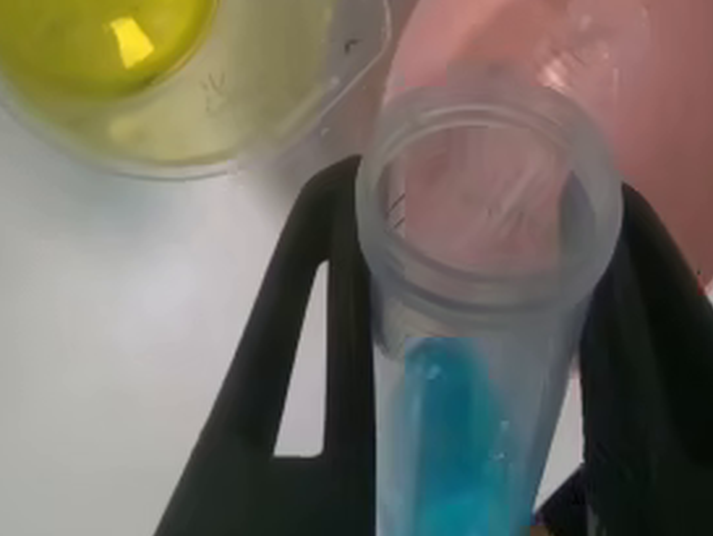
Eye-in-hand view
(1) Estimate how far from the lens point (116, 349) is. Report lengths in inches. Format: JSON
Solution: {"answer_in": 11.2}
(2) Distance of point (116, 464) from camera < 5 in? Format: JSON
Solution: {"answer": false}
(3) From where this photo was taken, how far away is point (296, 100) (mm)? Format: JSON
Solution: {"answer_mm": 284}
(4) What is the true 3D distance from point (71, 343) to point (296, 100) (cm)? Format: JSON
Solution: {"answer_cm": 10.7}
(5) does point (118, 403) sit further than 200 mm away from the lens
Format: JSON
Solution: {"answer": true}
